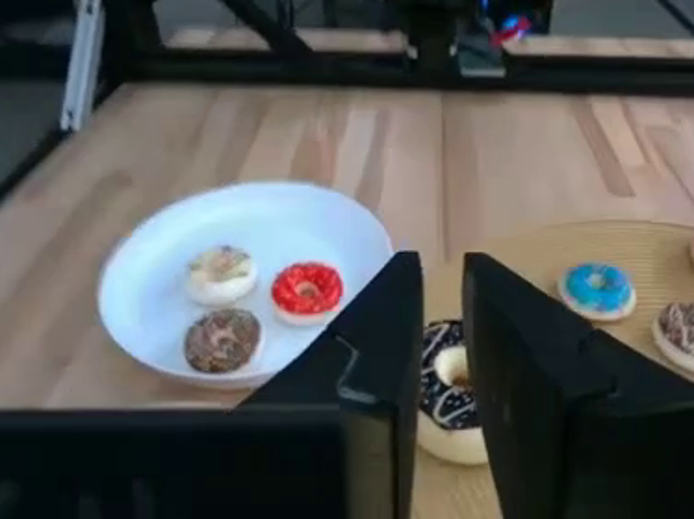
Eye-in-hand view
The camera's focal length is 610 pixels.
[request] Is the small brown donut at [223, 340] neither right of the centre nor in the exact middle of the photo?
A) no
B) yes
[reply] B
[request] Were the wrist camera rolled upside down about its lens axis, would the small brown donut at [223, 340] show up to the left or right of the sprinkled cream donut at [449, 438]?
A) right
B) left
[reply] A
